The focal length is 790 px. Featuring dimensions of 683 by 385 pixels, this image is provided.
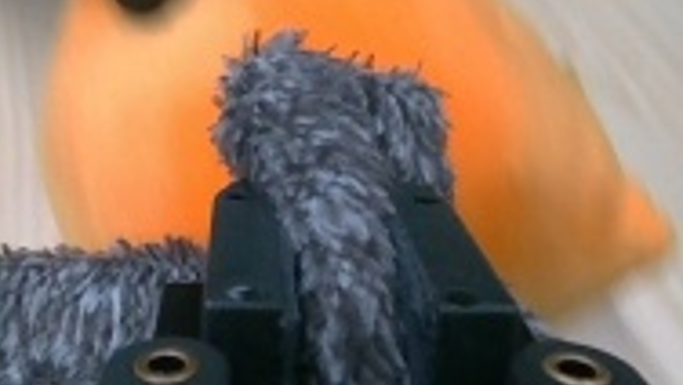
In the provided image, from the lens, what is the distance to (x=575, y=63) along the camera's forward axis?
0.971 ft

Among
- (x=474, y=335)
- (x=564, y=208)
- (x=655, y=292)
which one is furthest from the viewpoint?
(x=655, y=292)

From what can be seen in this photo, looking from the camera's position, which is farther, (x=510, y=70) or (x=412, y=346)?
(x=510, y=70)

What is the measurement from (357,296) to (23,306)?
0.038 meters

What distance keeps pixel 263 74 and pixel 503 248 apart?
0.164ft

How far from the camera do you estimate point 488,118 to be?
0.136m

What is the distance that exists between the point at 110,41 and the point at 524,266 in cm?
9.0

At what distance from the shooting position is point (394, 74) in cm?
12.6

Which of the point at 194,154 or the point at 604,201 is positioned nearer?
the point at 194,154

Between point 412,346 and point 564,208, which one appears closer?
point 412,346

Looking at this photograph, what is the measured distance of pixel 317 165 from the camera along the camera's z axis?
0.092m

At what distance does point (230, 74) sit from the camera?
0.430 feet

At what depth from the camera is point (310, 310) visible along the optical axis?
3.10 inches

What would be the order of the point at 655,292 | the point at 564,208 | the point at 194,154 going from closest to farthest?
the point at 194,154 → the point at 564,208 → the point at 655,292

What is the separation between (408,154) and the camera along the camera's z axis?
0.106 metres

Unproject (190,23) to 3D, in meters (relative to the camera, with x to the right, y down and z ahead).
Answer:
(-0.030, -0.033, 0.153)

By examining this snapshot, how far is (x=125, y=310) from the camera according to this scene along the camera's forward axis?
3.45 inches

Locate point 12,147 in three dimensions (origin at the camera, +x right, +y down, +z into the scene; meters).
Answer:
(-0.105, -0.015, 0.243)

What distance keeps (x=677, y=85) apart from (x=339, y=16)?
0.184 metres

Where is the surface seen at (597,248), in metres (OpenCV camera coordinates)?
(0.048, 0.011, 0.158)

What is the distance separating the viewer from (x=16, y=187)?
0.231 m

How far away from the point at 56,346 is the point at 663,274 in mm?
193
